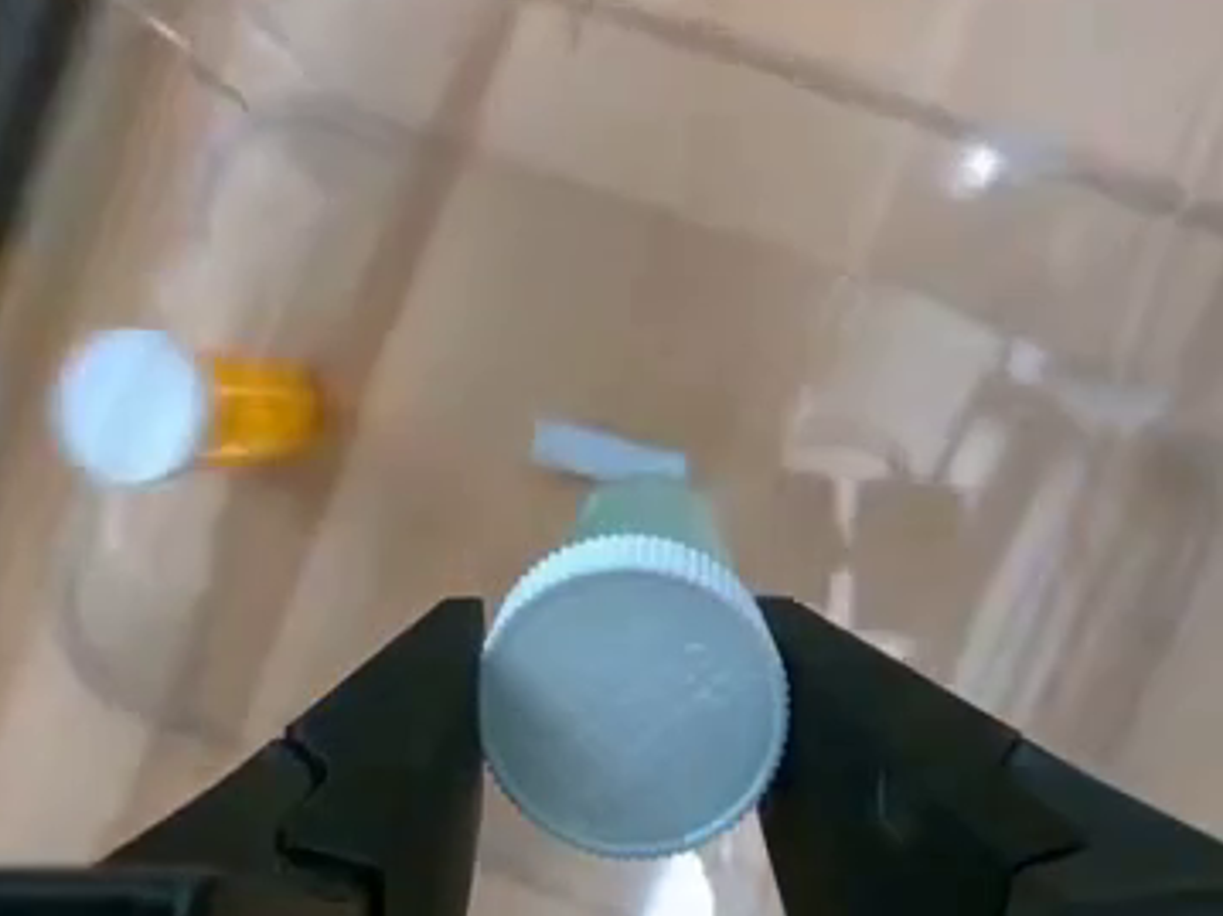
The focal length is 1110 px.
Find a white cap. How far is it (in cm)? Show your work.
Position in the image: (621, 733)
Endpoints: (633, 536), (633, 856)
Span in the image = 856 - 536 = 320 px
Real span ≈ 2.6 cm
Depth = focal length * real span / span in the image = 1110 * 2.6 / 320 = 9.0 cm
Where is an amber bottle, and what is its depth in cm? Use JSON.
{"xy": [185, 403], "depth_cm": 18.0}
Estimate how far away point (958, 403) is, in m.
0.226
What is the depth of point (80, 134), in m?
0.256
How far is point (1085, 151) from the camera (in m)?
0.220
